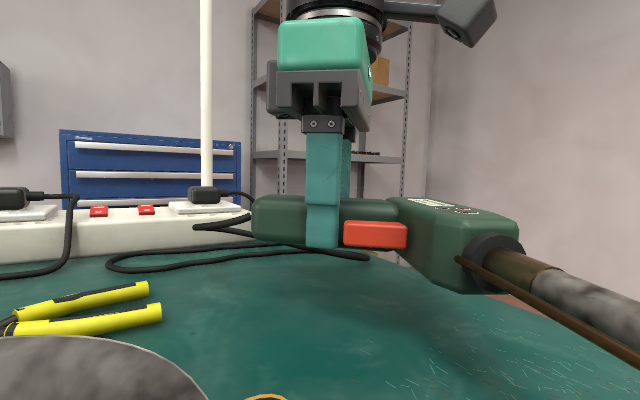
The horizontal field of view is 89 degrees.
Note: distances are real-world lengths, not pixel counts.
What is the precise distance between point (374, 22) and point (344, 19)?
0.04 m

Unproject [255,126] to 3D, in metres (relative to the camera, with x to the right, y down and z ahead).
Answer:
(-0.405, -0.461, 2.040)

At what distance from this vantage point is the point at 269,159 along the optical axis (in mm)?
2116

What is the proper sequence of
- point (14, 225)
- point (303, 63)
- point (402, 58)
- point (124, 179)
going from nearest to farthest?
1. point (303, 63)
2. point (14, 225)
3. point (124, 179)
4. point (402, 58)

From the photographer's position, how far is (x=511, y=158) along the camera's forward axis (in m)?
2.29

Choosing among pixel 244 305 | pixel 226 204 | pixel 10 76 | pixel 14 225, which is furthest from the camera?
pixel 10 76

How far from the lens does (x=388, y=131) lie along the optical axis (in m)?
2.64

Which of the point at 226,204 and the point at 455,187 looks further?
the point at 455,187

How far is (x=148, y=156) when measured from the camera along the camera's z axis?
4.396 feet

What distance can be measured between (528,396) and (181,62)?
2032 millimetres

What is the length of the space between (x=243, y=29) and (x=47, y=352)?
216.2cm

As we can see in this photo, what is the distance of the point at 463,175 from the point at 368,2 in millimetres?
2667

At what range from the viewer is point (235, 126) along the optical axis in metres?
1.98

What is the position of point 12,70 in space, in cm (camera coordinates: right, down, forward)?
(-135.7, -57.1, 143.5)

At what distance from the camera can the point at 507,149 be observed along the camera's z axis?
231.5 centimetres

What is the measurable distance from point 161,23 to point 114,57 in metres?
0.31

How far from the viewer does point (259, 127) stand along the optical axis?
205.9 centimetres

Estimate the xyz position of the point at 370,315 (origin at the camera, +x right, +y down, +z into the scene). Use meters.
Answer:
(0.036, 0.083, 0.234)

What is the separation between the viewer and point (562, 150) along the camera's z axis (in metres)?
2.03

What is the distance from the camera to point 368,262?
36.8 cm

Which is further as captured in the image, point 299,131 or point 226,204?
point 299,131

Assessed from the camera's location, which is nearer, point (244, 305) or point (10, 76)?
point (244, 305)

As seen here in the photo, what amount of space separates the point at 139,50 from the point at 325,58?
6.247 feet
